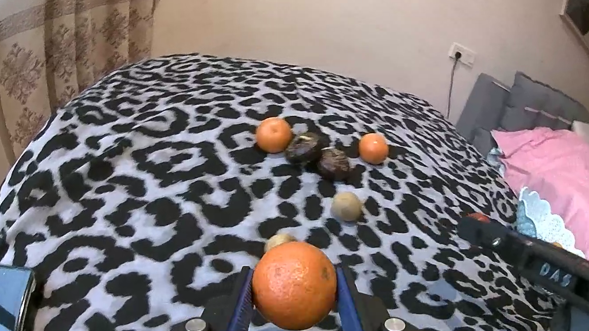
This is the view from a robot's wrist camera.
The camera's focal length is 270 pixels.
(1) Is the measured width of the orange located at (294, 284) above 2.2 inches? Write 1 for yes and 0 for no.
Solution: 0
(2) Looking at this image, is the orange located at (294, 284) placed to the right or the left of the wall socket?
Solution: left
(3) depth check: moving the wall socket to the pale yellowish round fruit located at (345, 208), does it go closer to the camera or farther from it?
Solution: closer
